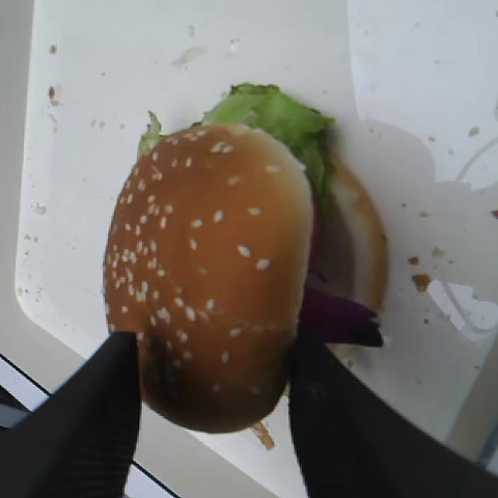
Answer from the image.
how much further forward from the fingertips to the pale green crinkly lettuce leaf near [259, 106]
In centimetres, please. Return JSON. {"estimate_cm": 7.4}
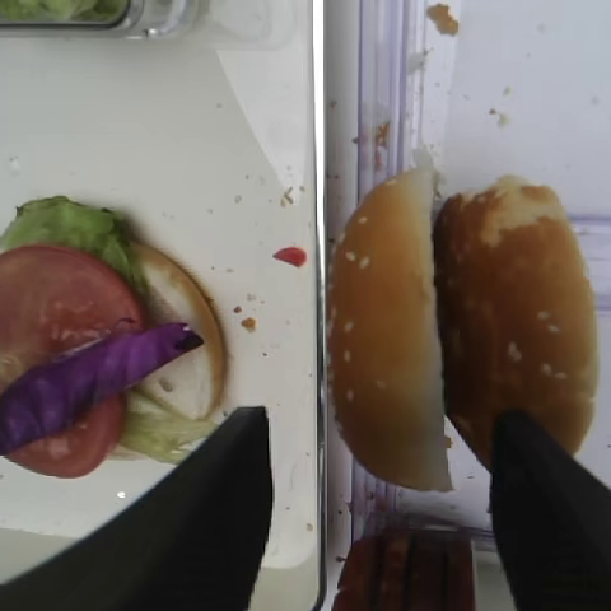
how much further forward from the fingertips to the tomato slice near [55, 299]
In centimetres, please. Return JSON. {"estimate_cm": 9.5}
